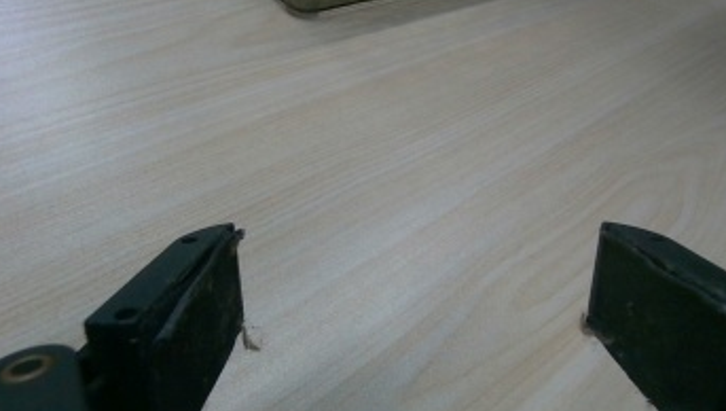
> Estimate the real-world distance between the point at (595,208) and the point at (261,149). In cm, please. Round it. Don't use digits.
Fourteen centimetres
> Can you estimate how far the point at (248,168) is from the point at (411,18) (cm)? Round it. Don't use digits.
Fifteen centimetres
> Say the depth of the point at (316,312). In cm, please. Round it. Don't use digits.
Fifteen centimetres
> For the point at (667,113) and the point at (248,168), whose distance to the camera is larger?
The point at (667,113)
> how far is the point at (316,312) from the point at (629,395) in real life
In cm, please. Round it. Don't use digits.
Ten centimetres
